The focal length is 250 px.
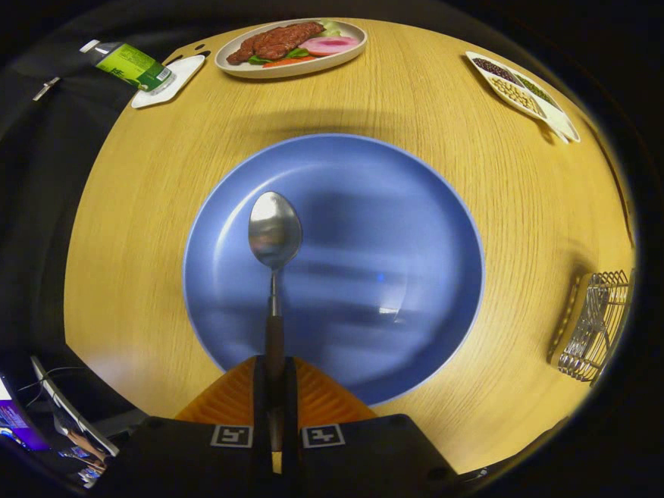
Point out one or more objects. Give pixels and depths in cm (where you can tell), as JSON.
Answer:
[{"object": "light wooden tabletop", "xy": [143, 208], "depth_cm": 21.8}, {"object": "small white tray", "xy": [173, 83]}, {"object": "dark handle", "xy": [275, 340], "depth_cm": 12.9}, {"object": "wire cutlery holder", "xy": [598, 326]}, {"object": "round blue plate", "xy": [416, 231], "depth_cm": 16.6}, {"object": "green-labelled bottle", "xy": [129, 64]}]

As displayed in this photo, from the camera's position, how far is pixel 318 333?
16.5cm

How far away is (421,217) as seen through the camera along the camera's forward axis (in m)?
0.165

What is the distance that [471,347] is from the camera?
5.99 inches

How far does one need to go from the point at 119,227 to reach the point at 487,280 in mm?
385

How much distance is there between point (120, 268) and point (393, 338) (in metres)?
0.296

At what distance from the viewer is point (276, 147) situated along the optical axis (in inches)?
6.44

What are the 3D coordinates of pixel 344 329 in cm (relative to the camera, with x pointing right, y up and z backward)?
(1.0, -6.3, -16.4)

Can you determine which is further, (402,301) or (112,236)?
(112,236)

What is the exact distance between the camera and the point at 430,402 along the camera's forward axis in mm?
147

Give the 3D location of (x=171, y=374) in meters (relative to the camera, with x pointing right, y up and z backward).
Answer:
(-0.156, -0.147, -0.182)

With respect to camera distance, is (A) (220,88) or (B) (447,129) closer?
(B) (447,129)

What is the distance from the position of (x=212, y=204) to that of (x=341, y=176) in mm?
99

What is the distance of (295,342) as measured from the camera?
165mm

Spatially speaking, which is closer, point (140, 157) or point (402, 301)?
point (402, 301)

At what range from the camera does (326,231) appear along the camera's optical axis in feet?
0.580

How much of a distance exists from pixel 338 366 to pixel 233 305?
0.095 metres

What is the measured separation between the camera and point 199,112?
0.756ft
